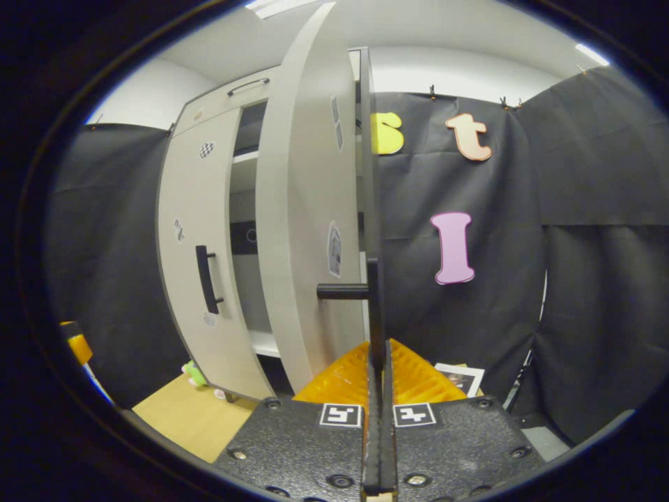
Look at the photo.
[INFO] nearer item, the surface at [362, 365] vs the surface at [463, 388]: the surface at [362, 365]
[INFO] more distant: the photo card near [460, 380] or the surface at [199, 173]: the photo card near [460, 380]
[INFO] the surface at [281, 323] depth (from camera): 5.0 inches
[INFO] the surface at [390, 249] distance to camera: 33.9 inches
[INFO] closer to camera (the surface at [391, 233] vs the surface at [224, 311]): the surface at [224, 311]
